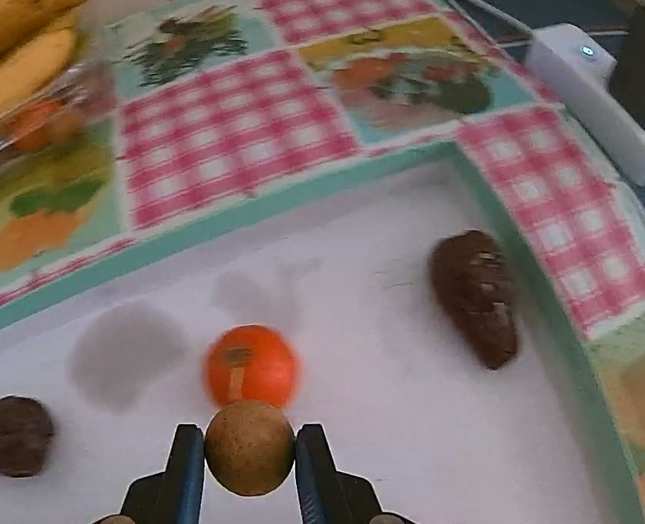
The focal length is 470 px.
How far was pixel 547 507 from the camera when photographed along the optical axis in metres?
0.158

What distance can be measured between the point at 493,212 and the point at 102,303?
7.34 inches

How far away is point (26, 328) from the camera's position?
20.0 centimetres

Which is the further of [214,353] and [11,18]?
[11,18]

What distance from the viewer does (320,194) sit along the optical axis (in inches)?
8.27

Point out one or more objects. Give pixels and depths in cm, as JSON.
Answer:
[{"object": "round brown speckled fruit", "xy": [251, 449], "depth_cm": 11.4}, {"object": "orange", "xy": [251, 364], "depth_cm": 16.2}, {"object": "tray", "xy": [476, 469], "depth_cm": 16.8}]

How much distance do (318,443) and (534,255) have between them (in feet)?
0.400

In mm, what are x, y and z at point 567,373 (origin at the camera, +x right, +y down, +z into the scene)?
(102, 42, 171)

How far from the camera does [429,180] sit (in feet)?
0.736

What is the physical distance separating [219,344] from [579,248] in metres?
0.180

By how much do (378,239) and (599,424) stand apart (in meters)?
0.127

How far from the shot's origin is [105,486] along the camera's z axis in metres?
0.170

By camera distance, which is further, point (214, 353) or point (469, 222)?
point (469, 222)

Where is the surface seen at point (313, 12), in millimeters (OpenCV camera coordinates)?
(0, -192, 327)

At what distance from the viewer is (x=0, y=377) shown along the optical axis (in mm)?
195

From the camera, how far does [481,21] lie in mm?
315

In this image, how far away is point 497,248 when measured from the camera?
0.597 ft

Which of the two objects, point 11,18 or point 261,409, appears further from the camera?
point 11,18
